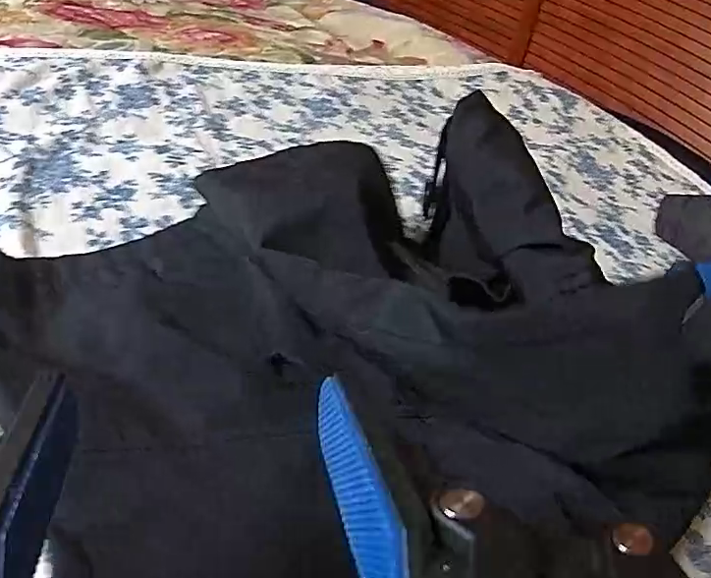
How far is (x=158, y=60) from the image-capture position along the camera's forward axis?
2.243 feet

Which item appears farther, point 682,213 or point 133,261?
point 682,213

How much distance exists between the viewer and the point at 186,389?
0.779 feet

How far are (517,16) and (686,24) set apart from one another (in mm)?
446

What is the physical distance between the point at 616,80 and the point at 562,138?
14.58 inches

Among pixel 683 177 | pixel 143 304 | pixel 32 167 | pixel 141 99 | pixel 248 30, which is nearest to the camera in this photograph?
pixel 143 304

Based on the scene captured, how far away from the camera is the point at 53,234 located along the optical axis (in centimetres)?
35.2

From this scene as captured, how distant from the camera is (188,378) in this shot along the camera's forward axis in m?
0.243

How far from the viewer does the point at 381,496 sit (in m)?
0.085

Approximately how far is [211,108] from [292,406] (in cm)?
45.9

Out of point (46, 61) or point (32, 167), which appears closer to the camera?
point (32, 167)

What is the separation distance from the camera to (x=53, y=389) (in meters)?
0.097

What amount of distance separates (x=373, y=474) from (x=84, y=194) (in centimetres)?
38.6

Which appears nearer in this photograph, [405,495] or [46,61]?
[405,495]

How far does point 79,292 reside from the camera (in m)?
0.284

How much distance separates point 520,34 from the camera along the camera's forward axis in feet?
4.135

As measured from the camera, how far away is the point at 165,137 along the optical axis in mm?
524

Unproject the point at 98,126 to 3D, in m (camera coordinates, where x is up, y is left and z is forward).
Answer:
(0.150, 0.234, 0.506)

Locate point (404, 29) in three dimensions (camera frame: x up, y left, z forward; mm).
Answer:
(480, -110, 1069)

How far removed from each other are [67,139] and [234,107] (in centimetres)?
21.4

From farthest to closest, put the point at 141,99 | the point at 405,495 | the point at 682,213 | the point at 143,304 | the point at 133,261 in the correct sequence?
the point at 682,213, the point at 141,99, the point at 133,261, the point at 143,304, the point at 405,495

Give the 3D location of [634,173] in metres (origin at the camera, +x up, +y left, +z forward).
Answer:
(0.152, -0.415, 0.802)

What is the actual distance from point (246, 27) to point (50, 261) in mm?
839
